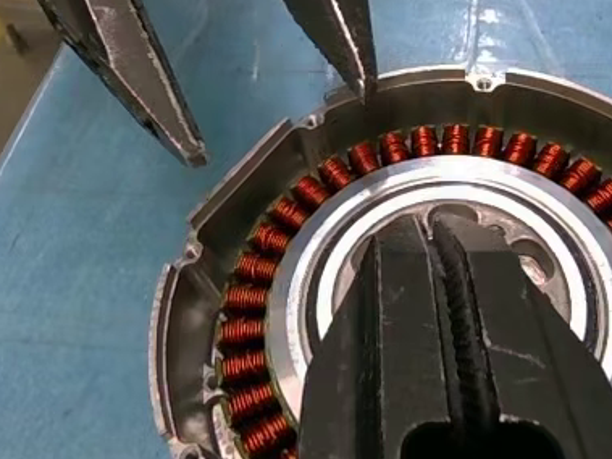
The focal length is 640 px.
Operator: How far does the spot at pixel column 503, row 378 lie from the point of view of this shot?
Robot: Roughly 6.2 cm
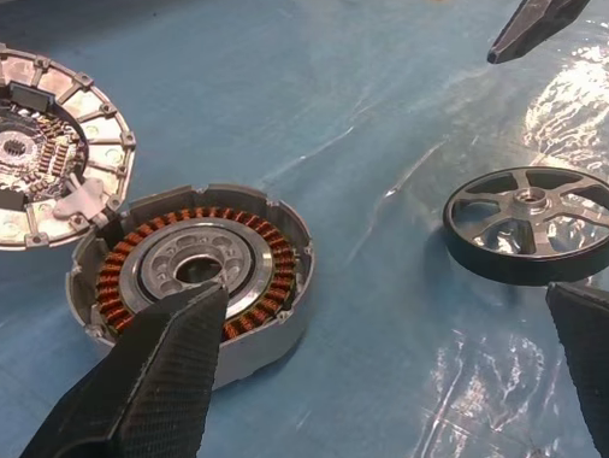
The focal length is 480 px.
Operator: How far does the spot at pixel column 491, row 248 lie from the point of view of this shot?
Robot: Roughly 21.0 cm
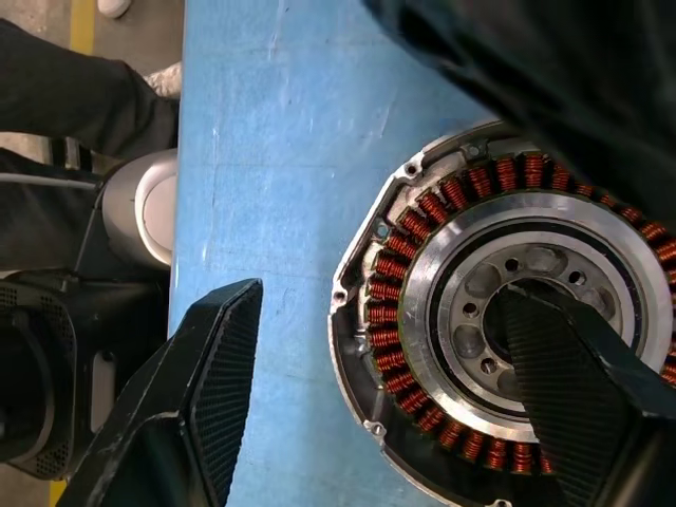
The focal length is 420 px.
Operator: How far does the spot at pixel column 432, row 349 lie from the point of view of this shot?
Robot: Roughly 11.2 cm
